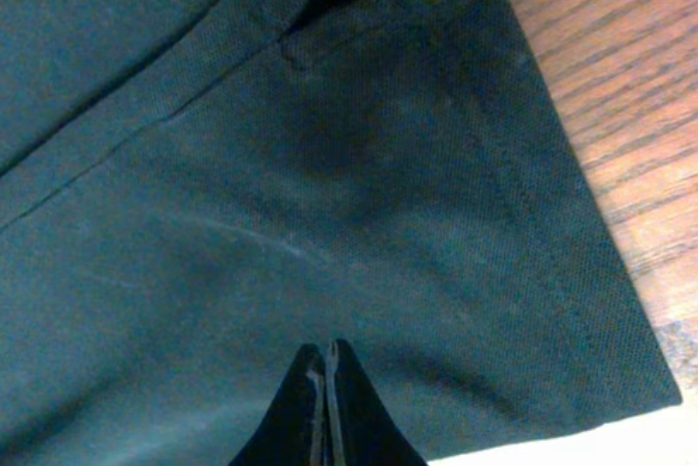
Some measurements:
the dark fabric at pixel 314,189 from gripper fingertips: 6 cm.
